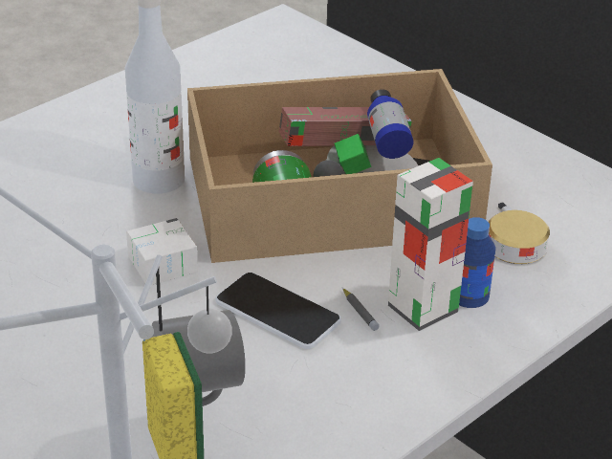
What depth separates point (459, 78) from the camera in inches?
91.74

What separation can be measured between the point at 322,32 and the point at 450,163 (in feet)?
1.576

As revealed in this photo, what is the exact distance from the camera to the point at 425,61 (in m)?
2.376

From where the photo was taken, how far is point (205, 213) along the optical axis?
181.5 cm

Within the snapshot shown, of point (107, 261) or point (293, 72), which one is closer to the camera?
point (107, 261)

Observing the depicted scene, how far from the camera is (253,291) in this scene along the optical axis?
172.6 cm

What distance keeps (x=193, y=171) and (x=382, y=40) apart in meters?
0.635

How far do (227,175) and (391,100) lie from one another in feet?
0.881

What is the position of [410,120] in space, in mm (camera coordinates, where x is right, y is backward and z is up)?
(152, -1926, 159)

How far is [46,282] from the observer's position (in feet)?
5.725

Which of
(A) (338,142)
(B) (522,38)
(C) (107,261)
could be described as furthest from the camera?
(B) (522,38)

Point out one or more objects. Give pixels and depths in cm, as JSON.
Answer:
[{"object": "box", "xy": [164, 244], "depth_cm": 174.5}, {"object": "phone", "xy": [278, 310], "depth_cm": 169.6}]

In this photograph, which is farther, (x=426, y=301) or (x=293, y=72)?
(x=293, y=72)

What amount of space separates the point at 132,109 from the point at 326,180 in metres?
0.305

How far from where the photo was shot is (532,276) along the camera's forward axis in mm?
1775

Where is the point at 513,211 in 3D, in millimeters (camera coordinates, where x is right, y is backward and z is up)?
(286, -1834, 24)

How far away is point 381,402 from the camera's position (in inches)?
62.05

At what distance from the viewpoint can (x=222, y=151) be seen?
1.985 meters
